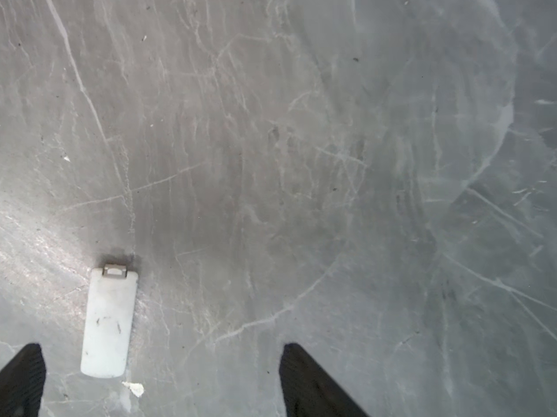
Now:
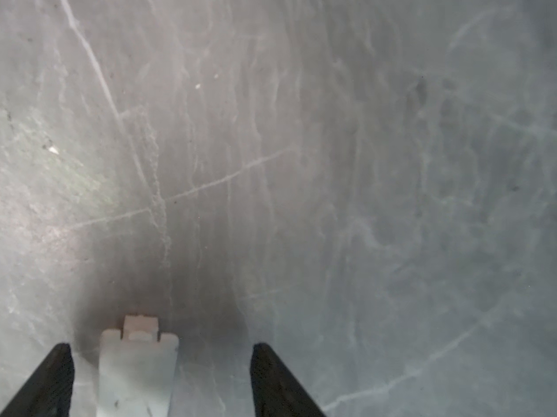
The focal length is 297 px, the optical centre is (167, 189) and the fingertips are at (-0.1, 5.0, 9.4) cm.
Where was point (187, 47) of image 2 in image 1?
[145, 104]
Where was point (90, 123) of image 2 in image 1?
[89, 144]
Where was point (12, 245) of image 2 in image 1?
[36, 216]
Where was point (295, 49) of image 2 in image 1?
[205, 108]
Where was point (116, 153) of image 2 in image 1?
[104, 162]
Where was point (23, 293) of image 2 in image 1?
[41, 248]
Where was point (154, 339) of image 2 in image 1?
[123, 275]
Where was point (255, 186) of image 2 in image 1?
[185, 183]
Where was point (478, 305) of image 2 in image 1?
[323, 262]
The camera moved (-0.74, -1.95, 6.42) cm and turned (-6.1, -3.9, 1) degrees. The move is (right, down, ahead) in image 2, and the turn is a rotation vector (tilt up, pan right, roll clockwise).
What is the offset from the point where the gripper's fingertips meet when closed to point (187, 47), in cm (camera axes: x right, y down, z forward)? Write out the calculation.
Match in image 1: (145, 104)
Lens distortion: small
Corrected for the turn = (145, 104) rotated by (6.1, 3.9, -1) degrees = (163, 69)
Shift in x = 163 - 187 = -24 px
Pixels from centre = 163 - 167 = -4 px
Depth = (focal length · move right - pixels from centre · move ahead) / shift = (297 · (-0.74) - (-4) · 6.42) / (-24) = (-219.78 - (-25.68)) / (-24) = -194.1 / (-24) = 8.1 cm
Right of the camera ≈ 0.5 cm
Down from the camera ≈ -3.6 cm
From the fingertips = (right, down, depth) - fingertips = (0.5, -3.6, 8.1) - (-0.1, 5.0, 9.4) = (0.6, -8.6, -1.3) cm
Between the fingers? no
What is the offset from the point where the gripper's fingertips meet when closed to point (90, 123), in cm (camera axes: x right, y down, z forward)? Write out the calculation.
Match in image 1: (89, 144)
Lens distortion: small
Corrected for the turn = (89, 144) rotated by (6.1, 3.9, -1) degrees = (108, 113)
Shift in x = 108 - 90 = 18 px
Pixels from centre = 108 - 167 = -59 px
Depth = (focal length · move right - pixels from centre · move ahead) / shift = (297 · (-0.74) - (-59) · 6.42) / 18 = (-219.78 - (-378.78)) / 18 = 159 / 18 = 8.8 cm
Right of the camera ≈ -2.3 cm
Down from the camera ≈ -1.8 cm
From the fingertips = (right, down, depth) - fingertips = (-2.3, -1.8, 8.8) - (-0.1, 5.0, 9.4) = (-2.2, -6.8, -0.6) cm
Between the fingers? no
